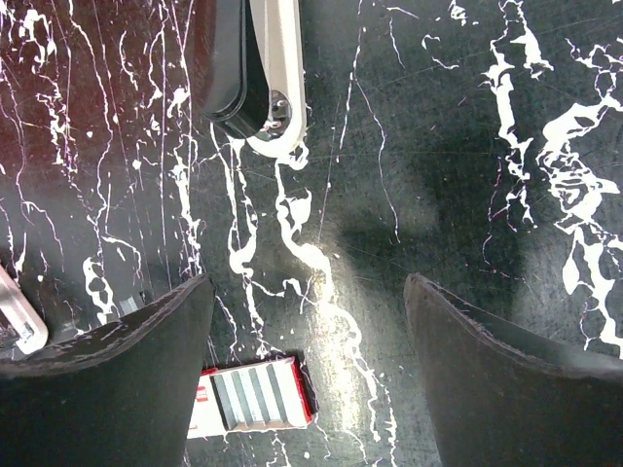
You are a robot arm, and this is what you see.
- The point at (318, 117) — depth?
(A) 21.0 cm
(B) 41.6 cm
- (A)
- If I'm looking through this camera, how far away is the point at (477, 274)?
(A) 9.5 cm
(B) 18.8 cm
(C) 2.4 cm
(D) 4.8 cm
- (B)
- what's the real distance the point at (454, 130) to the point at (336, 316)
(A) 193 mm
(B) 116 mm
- (B)
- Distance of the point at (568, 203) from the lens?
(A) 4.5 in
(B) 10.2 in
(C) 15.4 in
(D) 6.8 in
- (D)
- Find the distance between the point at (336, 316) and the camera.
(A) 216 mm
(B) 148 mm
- (A)
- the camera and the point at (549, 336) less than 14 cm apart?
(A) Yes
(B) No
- (B)
